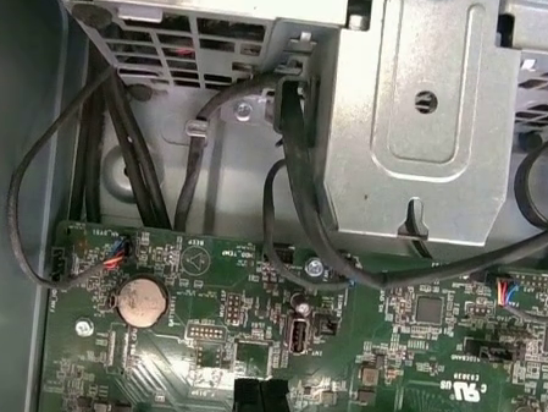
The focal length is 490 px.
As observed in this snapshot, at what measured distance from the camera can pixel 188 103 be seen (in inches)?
8.63

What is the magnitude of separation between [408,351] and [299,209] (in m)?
0.11

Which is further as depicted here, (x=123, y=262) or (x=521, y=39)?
(x=123, y=262)

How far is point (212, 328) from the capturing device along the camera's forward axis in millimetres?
204

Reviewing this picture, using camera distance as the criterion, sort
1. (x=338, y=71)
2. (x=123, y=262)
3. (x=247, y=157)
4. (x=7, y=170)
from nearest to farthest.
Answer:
(x=338, y=71)
(x=7, y=170)
(x=123, y=262)
(x=247, y=157)

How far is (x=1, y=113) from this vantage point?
144 mm

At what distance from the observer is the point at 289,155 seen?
0.14m

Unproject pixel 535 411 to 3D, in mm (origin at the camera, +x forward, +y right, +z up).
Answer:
(219, 113, -90)

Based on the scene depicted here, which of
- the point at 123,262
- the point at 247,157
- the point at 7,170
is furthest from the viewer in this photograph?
the point at 247,157

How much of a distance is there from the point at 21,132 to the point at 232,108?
0.296 feet

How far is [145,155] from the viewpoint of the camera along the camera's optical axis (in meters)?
0.21

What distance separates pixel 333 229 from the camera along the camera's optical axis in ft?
0.43

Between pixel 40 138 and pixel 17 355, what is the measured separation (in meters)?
0.08

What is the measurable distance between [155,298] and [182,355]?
1.10 inches

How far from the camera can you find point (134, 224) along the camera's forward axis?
21.8 centimetres

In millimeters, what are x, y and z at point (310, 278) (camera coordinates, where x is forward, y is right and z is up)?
(209, 15, -31)

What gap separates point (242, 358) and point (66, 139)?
12.0 cm

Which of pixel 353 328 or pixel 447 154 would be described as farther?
pixel 353 328

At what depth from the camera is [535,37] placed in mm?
135

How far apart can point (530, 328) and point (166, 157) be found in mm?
177

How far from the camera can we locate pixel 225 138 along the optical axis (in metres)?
0.22

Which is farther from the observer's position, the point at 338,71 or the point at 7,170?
the point at 7,170

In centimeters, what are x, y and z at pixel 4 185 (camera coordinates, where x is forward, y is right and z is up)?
(15.1, -8.8, 0.7)
